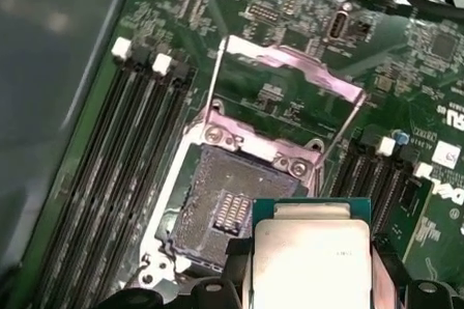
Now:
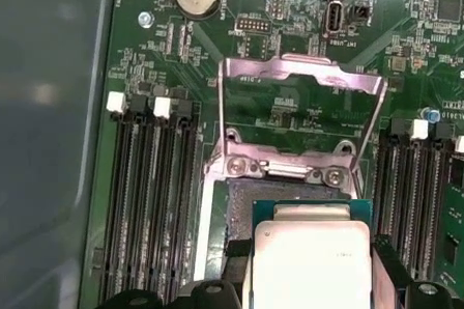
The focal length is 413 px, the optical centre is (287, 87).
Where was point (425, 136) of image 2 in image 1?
[389, 154]
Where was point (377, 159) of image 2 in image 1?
[342, 163]
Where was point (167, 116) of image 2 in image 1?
[163, 73]
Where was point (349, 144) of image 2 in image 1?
[320, 143]
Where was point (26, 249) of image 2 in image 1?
[8, 155]
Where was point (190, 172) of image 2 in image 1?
[170, 129]
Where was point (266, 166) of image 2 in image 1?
[240, 142]
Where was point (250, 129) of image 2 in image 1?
[234, 105]
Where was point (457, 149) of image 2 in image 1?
[414, 173]
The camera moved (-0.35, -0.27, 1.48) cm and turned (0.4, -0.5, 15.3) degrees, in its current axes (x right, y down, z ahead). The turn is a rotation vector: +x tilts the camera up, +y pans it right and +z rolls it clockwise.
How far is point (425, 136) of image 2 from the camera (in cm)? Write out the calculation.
Same point in image 1: (389, 154)
Lens distortion: small
Without the rotation = (389, 154) rotated by (-0.4, 0.5, -15.3) degrees = (407, 127)
Shift in x = 407 − 425 = -18 px
Pixels from centre = 407 − 287 = 120 px
Depth = (focal length × move right − pixels from centre × move ahead) ÷ shift = (413 × (-0.35) − 120 × 1.48) ÷ (-18) = (-144.55 − 177.6) ÷ (-18) = -322.15 ÷ (-18) = 17.9 cm
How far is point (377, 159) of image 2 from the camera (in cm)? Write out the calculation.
Same point in image 1: (342, 163)
Lens distortion: small
Without the rotation = (342, 163) rotated by (-0.4, 0.5, -15.3) degrees = (364, 148)
Shift in x = 364 − 377 = -13 px
Pixels from centre = 364 − 287 = 77 px
Depth = (focal length × move right − pixels from centre × move ahead) ÷ shift = (413 × (-0.35) − 77 × 1.48) ÷ (-13) = (-144.55 − 113.96) ÷ (-13) = -258.51 ÷ (-13) = 19.9 cm
